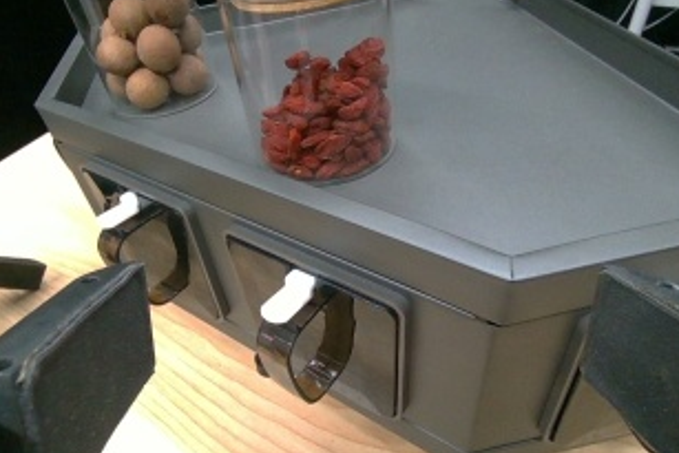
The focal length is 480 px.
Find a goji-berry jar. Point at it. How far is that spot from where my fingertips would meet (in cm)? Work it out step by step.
Where the fingertips would meet: at (361, 284), depth ≈ 11.2 cm
Goji-berry jar: at (306, 29), depth ≈ 16.1 cm
Ahead = object depth − fingertip depth = 16.1 − 11.2 = 4.9 cm
Right of the fingertips ≈ -1.5 cm
Down from the fingertips ≈ -8.2 cm
Straight-line distance = √(ahead² + right² + down²) = √(4.9² + (-1.5)² + (-8.2)²) = 9.7 cm
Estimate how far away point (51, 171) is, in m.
0.483
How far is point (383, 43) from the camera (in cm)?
17.7
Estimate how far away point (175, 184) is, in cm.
20.9
